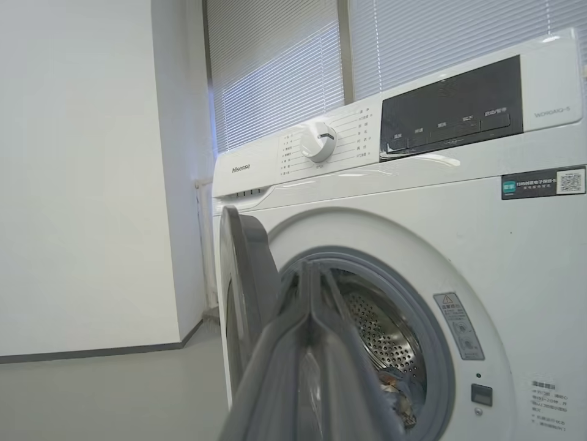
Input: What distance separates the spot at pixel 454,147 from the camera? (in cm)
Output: 31.5cm
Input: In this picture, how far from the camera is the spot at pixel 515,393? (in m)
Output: 0.289m
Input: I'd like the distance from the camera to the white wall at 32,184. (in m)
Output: 1.357m
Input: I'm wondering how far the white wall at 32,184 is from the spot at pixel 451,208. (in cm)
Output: 172.1cm
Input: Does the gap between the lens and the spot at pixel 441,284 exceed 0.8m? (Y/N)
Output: N
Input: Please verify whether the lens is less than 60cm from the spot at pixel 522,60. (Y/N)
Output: Y
